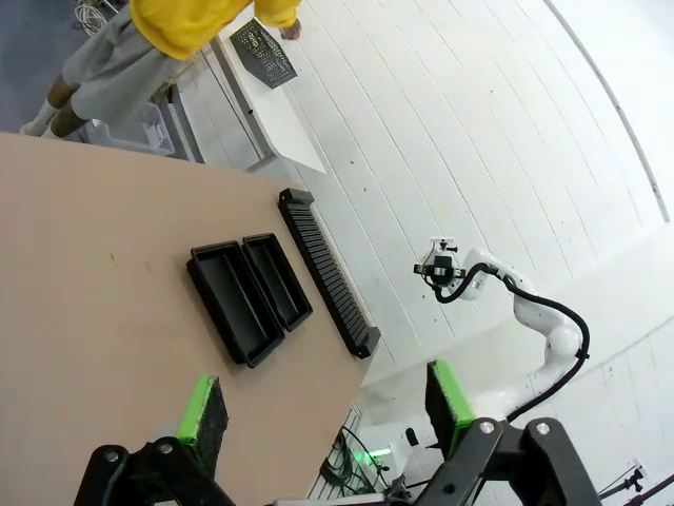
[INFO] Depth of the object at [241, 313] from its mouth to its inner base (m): 0.025 m
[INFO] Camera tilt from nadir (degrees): 75°
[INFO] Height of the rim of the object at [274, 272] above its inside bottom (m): 0.026 m
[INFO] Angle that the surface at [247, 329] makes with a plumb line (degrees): 89°
